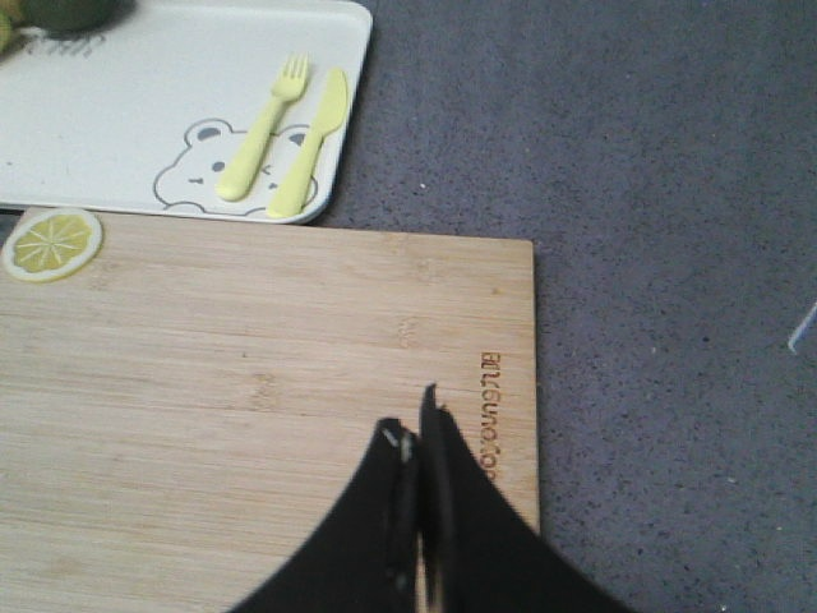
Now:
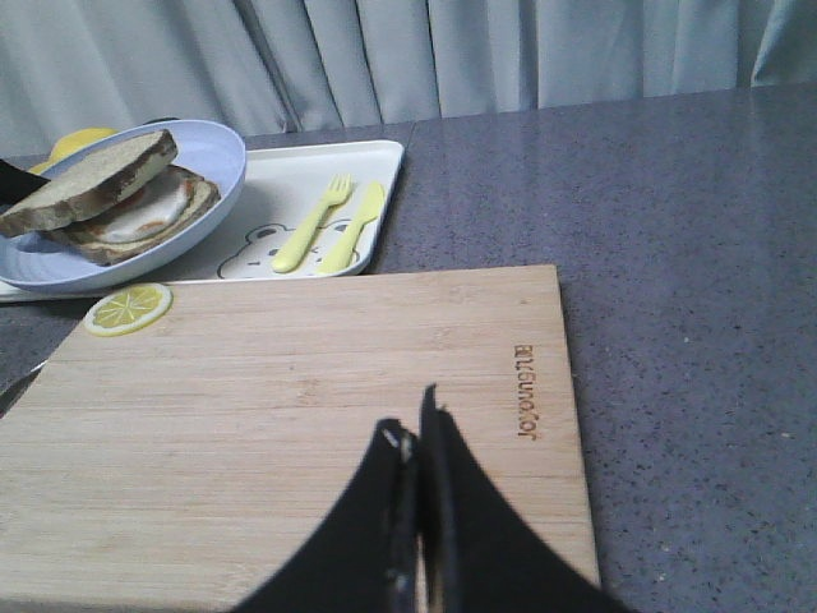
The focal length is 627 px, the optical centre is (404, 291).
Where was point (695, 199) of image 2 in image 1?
[688, 150]
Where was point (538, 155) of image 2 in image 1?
[526, 51]
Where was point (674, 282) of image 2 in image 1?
[651, 269]
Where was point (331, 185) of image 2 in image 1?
[285, 69]
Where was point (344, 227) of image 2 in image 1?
[300, 139]
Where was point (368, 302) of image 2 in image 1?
[328, 268]
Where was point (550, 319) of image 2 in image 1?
[522, 320]
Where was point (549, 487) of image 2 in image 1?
hidden
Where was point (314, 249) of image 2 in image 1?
[266, 168]
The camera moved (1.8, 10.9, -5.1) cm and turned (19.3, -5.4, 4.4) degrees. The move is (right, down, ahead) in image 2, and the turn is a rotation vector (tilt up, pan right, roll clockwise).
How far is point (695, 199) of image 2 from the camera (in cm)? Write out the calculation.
Match in image 1: (688, 150)
Lens distortion: small
Without the rotation = (688, 150) rotated by (-19.3, 5.4, -4.4) degrees = (751, 338)
Shift in y = 338 - 199 = 139 px
Pixels from centre = 338 - 291 = 47 px
Depth = (focal length · move down - pixels from centre · move ahead) / shift = (627 · 10.9 - 47 · (-5.1)) / 139 = (6834.3 - (-239.7)) / 139 = 7074 / 139 = 50.9 cm
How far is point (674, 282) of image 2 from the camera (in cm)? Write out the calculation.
Match in image 1: (651, 269)
Lens distortion: small
Without the rotation = (651, 269) rotated by (-19.3, 5.4, -4.4) degrees = (741, 466)
Shift in y = 466 - 282 = 184 px
Pixels from centre = 466 - 291 = 175 px
Depth = (focal length · move down - pixels from centre · move ahead) / shift = (627 · 10.9 - 175 · (-5.1)) / 184 = (6834.3 - (-892.5)) / 184 = 7726.8 / 184 = 42.0 cm
